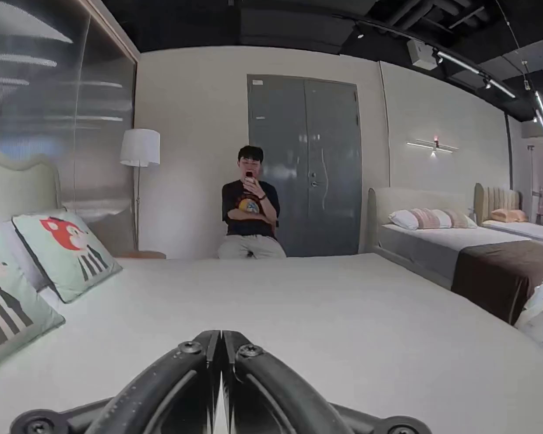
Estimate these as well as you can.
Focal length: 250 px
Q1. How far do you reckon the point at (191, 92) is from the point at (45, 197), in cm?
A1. About 215.3 cm.

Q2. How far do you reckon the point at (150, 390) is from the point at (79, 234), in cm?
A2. About 110.6 cm.

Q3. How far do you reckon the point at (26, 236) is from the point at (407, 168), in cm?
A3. About 386.3 cm.

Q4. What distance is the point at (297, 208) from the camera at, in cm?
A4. About 297.4 cm.

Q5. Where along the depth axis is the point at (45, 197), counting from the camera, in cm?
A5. About 99.1 cm.

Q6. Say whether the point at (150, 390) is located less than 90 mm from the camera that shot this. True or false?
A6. True.

